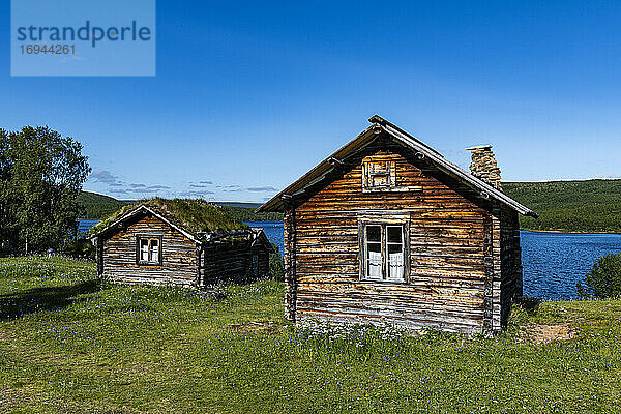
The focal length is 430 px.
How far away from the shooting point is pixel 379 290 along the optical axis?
1445cm

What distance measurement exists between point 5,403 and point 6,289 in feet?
57.4

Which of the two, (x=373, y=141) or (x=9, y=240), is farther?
(x=9, y=240)

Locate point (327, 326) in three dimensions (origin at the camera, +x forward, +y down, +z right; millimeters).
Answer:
(14945, 4185, 598)

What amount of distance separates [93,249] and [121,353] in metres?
42.1

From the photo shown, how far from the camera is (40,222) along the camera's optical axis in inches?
1908

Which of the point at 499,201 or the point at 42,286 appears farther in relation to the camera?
the point at 42,286

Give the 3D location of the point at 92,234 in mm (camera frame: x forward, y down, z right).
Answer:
(26891, 1728, -13725)

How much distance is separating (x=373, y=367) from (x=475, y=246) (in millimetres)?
5072

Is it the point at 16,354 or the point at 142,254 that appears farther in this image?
the point at 142,254

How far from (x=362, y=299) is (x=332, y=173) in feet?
14.8

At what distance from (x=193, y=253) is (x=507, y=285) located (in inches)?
657

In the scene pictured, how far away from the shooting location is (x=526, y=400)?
351 inches

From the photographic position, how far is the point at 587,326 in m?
15.6

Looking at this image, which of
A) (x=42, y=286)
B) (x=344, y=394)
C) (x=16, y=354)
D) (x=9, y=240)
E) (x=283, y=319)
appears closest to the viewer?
(x=344, y=394)

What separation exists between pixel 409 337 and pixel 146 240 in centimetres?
1820

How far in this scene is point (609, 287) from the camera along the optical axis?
94.3ft

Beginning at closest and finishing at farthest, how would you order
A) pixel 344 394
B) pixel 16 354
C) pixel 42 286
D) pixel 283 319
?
pixel 344 394 < pixel 16 354 < pixel 283 319 < pixel 42 286

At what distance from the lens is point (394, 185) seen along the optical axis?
14.3 meters

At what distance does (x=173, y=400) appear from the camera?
9484 millimetres

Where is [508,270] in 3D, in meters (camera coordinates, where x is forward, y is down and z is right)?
(16.12, 2.40, 7.49)

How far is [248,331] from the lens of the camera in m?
15.2

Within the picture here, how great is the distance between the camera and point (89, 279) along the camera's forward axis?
87.7 ft
